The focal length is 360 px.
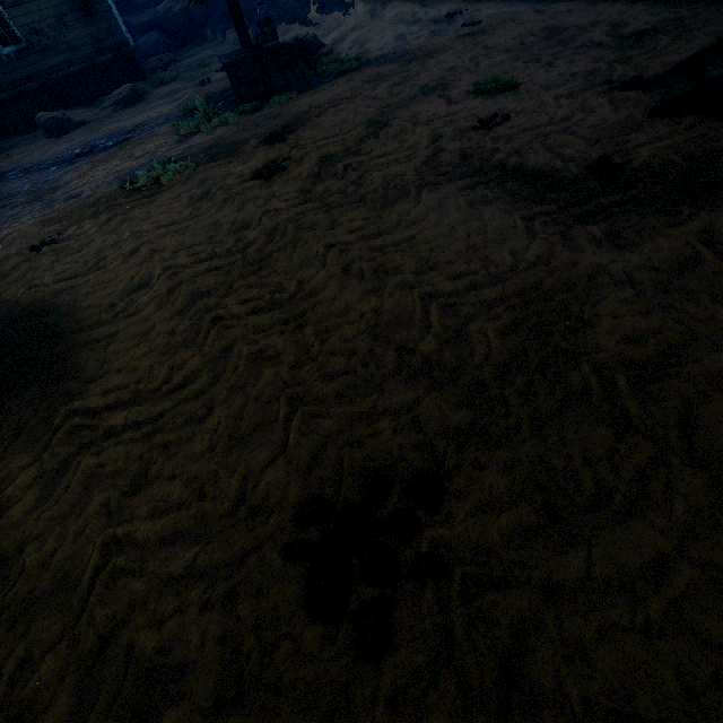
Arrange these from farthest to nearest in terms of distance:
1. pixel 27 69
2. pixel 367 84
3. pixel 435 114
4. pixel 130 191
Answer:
pixel 27 69, pixel 367 84, pixel 130 191, pixel 435 114

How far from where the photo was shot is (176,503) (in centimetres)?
230

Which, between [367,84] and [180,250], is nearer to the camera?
[180,250]

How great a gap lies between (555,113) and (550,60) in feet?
7.68

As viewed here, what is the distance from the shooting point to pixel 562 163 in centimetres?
398

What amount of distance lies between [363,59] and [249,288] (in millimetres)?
9303

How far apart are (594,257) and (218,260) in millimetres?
3695

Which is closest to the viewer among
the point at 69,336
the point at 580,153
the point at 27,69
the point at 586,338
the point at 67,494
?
the point at 586,338

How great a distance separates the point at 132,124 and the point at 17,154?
3.69 meters

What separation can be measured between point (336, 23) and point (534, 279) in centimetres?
1572

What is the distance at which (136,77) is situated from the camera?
14164mm

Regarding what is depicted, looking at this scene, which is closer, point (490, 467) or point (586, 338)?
point (490, 467)

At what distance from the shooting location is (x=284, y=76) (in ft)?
28.5

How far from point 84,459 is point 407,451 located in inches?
93.7

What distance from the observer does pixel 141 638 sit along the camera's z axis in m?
1.84

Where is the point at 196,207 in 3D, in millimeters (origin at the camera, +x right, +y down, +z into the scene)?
(-2405, -2241, 5254)

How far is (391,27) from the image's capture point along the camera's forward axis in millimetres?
11094

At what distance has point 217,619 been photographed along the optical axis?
1.84m

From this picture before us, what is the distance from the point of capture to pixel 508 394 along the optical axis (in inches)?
86.5

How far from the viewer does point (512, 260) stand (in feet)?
10.1

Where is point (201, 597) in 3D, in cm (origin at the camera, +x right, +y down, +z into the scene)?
(-85, 125, 192)

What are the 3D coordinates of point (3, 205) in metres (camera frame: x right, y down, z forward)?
(-7.31, -3.20, 7.39)

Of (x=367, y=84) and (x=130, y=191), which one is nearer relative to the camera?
(x=130, y=191)
